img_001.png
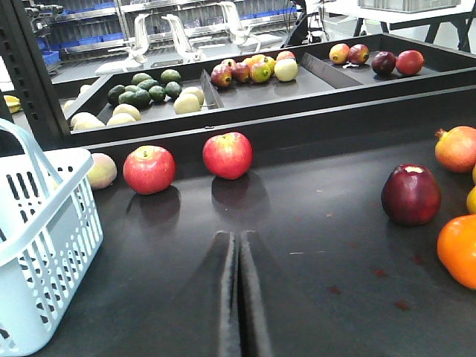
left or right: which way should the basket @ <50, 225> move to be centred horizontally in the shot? right
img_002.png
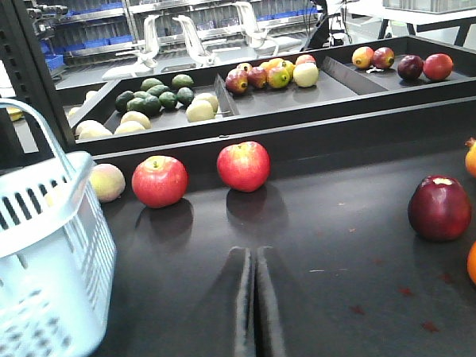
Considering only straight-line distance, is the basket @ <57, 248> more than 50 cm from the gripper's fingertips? no
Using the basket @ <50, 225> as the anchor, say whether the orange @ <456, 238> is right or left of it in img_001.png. right
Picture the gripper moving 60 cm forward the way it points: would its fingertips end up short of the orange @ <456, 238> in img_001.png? no
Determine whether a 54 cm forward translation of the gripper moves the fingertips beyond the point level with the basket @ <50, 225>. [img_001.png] yes
